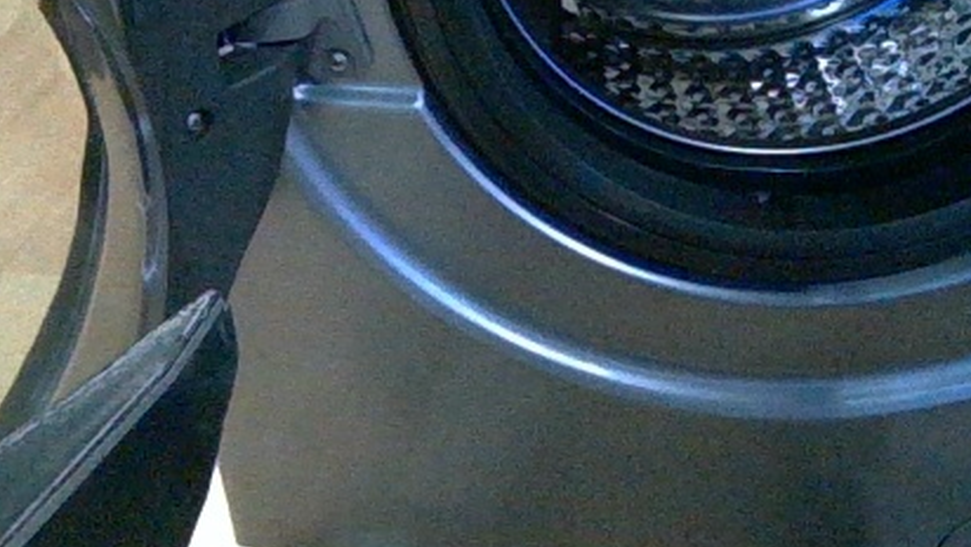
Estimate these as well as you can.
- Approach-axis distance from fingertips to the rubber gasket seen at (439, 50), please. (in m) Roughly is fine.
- 0.31 metres
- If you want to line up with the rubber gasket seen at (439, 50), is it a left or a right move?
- left
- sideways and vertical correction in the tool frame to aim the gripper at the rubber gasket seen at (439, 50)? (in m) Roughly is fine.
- 0.04 metres to the left and 0.10 metres down
